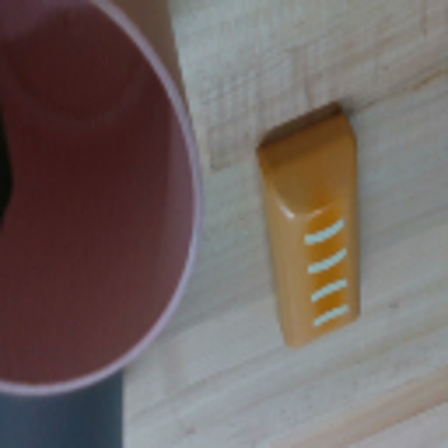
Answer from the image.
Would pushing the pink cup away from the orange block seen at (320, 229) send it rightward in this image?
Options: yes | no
no
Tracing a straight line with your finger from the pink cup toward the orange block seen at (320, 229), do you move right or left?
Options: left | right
right
